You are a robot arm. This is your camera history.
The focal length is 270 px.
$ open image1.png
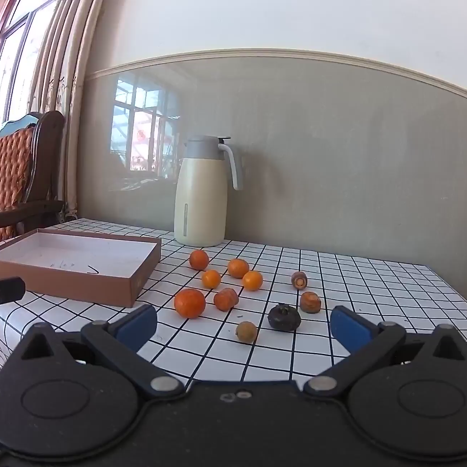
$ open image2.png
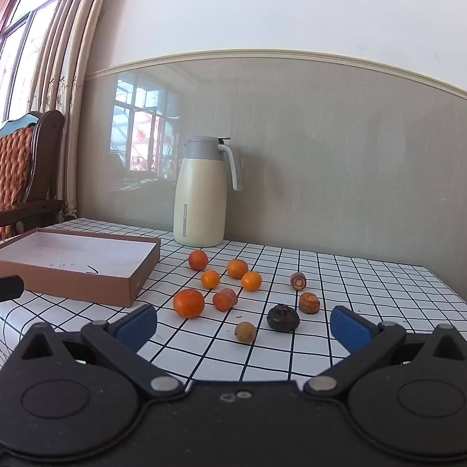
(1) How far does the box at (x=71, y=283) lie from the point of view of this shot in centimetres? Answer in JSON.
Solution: {"result_cm": 33.9}
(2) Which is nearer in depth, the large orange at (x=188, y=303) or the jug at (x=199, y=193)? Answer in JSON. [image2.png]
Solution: {"result": "large orange"}
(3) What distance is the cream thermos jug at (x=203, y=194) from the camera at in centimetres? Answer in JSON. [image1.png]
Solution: {"result_cm": 63.5}
